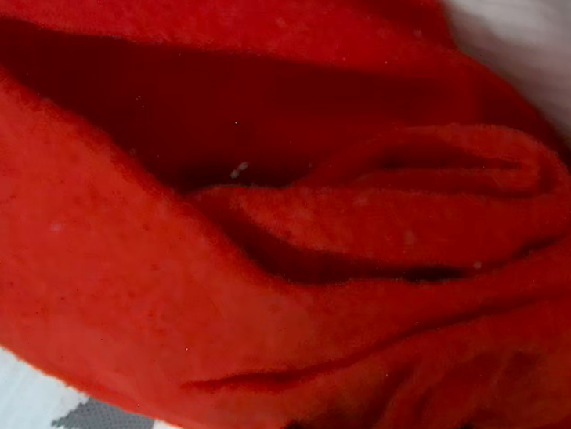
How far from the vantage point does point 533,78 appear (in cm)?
9.3

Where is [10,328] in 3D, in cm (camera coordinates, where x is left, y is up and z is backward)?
(5.7, -2.2, -12.9)

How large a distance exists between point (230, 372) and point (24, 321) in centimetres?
5.5

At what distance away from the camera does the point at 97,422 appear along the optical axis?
0.590 ft

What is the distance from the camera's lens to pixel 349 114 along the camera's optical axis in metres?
0.094

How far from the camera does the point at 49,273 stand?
0.351 ft

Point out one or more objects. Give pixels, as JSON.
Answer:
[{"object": "plain red sock", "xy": [155, 265]}]

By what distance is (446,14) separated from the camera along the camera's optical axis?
0.095 meters

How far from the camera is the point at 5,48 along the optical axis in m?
0.107

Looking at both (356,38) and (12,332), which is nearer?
(356,38)

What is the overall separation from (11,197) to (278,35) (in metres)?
0.054

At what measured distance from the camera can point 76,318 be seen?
0.357ft

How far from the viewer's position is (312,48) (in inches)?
3.58

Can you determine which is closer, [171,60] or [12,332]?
[171,60]

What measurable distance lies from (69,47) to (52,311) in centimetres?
4.7

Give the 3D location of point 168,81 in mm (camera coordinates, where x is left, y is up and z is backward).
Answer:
(20, 23, -99)
